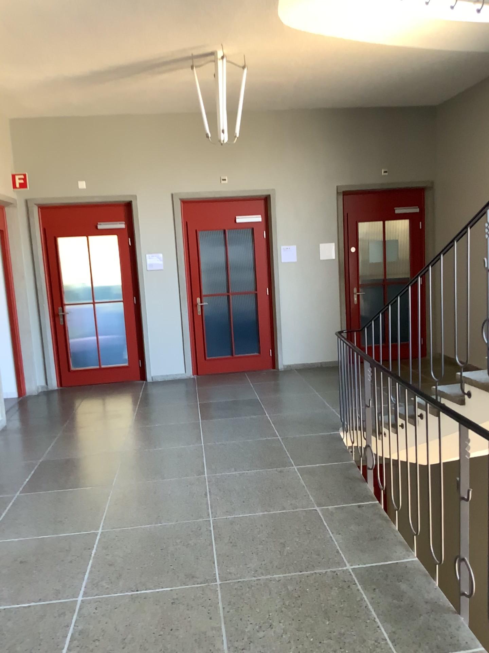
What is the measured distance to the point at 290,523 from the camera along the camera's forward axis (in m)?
3.29

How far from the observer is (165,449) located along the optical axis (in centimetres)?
465

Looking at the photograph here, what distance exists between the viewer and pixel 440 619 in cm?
238

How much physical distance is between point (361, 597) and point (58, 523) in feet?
6.34

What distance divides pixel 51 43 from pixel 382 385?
3740 millimetres

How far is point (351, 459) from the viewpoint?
416 centimetres

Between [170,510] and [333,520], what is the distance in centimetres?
105

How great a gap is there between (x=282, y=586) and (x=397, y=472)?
3.10 feet

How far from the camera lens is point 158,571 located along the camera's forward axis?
285cm

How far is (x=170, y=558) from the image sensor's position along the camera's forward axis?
2961 mm

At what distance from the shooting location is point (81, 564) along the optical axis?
116 inches

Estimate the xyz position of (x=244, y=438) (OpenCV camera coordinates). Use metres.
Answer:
(0.01, 1.06, 4.83)

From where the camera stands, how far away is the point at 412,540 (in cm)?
286

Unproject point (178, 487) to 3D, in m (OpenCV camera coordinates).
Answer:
(-0.47, 1.20, 3.86)

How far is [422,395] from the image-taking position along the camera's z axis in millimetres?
3059

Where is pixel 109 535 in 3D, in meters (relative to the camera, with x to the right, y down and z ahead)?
(-0.80, 1.29, 3.23)
